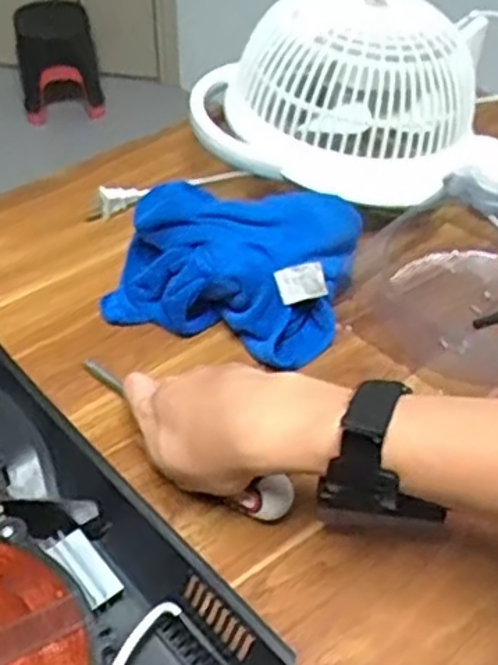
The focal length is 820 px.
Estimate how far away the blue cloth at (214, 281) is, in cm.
61.6
